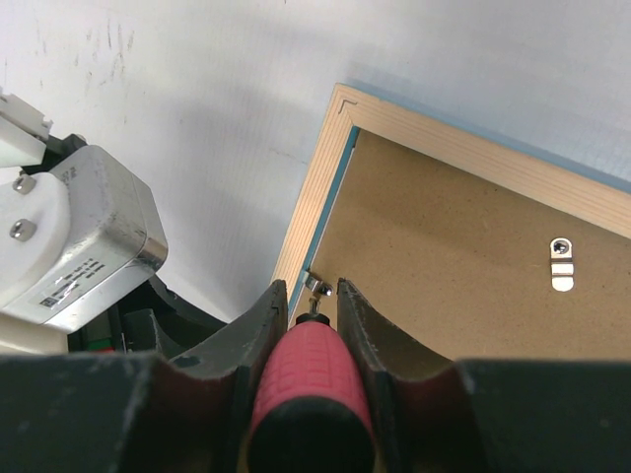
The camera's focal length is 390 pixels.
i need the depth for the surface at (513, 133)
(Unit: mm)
About 163 mm.
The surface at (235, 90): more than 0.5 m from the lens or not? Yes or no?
No.
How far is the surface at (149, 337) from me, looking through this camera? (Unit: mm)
About 143 mm.
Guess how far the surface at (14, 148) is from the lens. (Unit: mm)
About 110 mm.
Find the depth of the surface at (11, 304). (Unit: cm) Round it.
About 10 cm.
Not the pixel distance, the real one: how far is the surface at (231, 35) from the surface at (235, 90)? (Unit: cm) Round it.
About 3 cm.
